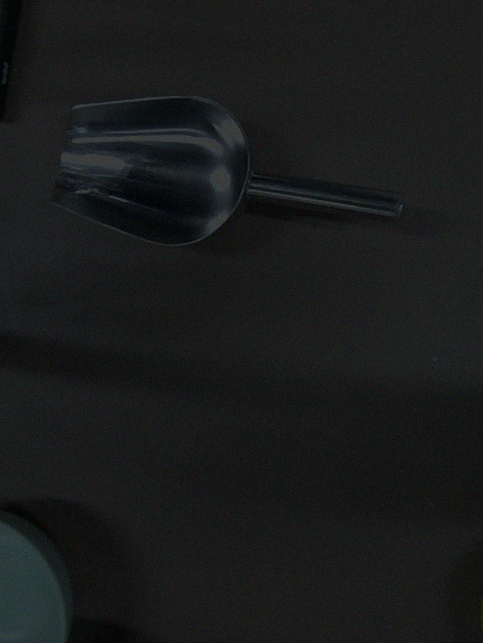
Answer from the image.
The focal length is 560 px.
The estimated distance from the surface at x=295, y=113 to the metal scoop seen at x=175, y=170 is 9.5cm.
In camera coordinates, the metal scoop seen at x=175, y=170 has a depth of 36.4cm.
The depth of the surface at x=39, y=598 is 39.2cm.
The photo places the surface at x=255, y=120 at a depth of 38.7cm.
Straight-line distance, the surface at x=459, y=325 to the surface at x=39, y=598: 34.2cm.
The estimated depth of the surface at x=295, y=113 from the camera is 38.5cm.
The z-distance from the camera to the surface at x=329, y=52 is 38.3cm.
